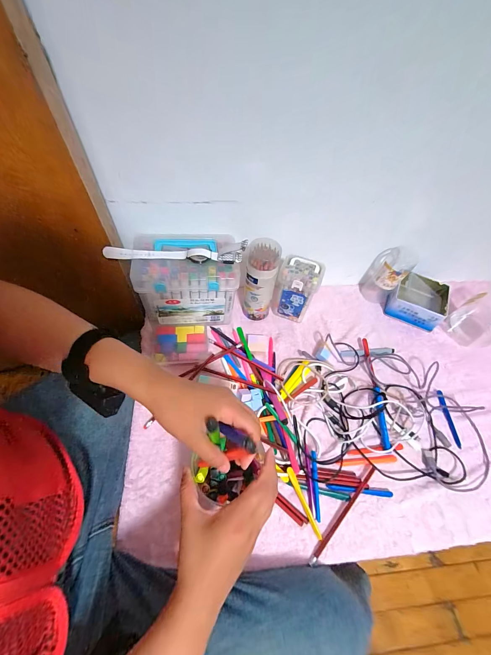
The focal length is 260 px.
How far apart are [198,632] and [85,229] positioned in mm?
535

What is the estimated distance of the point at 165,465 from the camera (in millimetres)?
457

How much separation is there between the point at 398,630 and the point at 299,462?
2.263 ft

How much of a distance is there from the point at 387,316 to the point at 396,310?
2.7cm

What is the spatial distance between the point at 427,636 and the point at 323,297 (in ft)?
3.074

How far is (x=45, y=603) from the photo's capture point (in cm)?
26.5

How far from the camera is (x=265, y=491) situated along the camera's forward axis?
0.308 meters

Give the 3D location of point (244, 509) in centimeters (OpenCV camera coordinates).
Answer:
(-0.1, 20.1, 29.3)

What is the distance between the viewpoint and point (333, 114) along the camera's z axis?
31.1 cm

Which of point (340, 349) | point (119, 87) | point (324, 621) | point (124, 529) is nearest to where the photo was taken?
point (119, 87)

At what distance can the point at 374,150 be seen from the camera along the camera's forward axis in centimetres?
39.5

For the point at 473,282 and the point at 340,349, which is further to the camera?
the point at 473,282

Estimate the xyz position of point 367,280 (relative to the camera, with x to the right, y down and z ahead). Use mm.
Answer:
(322, -123, 696)

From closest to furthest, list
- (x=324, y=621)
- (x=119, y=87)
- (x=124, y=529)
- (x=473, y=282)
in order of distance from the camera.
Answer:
(x=119, y=87), (x=324, y=621), (x=124, y=529), (x=473, y=282)

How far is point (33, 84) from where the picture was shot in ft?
0.958

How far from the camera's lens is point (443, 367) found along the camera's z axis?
1.934ft

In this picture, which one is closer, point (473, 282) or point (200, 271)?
point (200, 271)

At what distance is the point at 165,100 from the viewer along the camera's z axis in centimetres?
27.3

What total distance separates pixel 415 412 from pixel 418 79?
1.709 ft

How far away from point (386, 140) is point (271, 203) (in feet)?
0.642

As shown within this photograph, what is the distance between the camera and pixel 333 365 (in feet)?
1.864

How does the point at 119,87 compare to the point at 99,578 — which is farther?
the point at 99,578

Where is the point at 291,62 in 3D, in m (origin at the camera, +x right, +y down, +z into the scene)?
(0.035, -0.204, 0.204)
